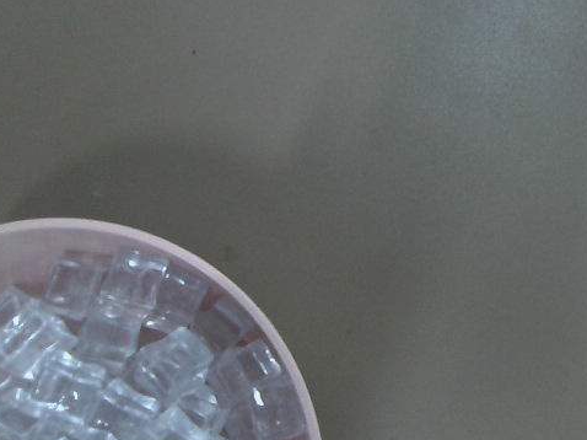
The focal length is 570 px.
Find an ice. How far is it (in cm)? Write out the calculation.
Location: (183, 291)
Edges: (158, 294), (195, 312)
Apparent span = sqrt((195 - 158)**2 + (312 - 294)**2) = 41 px
True span ~ 1.8 cm
Distance = focal length * true span / apparent span = 570 * 1.8 / 41 = 25.0 cm
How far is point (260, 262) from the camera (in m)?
0.31
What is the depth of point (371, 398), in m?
0.30
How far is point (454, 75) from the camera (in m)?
0.32
